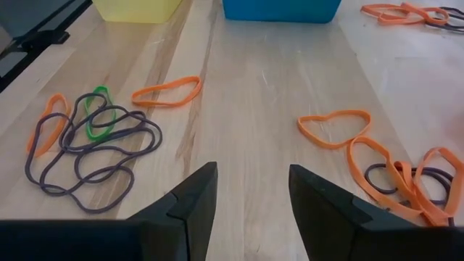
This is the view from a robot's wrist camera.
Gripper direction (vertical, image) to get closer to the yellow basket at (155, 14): up.
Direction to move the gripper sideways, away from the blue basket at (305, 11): left.
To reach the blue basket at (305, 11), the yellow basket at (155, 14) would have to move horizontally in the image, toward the right.
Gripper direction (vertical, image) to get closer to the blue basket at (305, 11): up.
